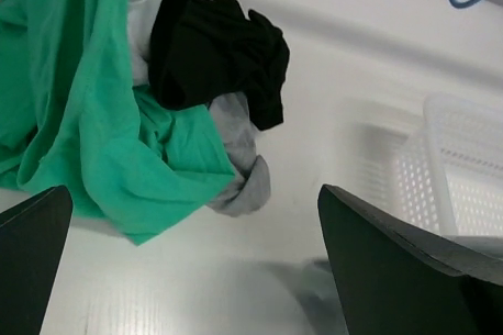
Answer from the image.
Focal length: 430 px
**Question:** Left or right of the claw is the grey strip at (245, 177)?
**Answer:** right

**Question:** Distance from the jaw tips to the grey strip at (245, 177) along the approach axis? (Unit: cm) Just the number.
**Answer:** 17.8

